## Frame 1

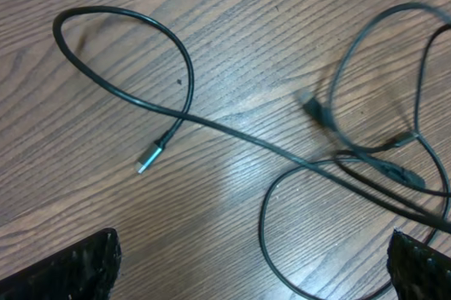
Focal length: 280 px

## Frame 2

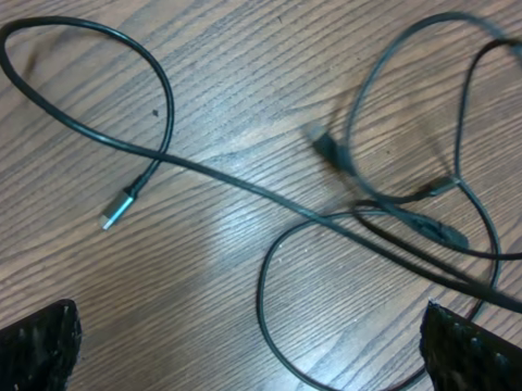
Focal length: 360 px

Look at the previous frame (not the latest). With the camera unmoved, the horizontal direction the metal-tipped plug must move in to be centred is right.
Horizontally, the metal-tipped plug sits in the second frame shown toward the left.
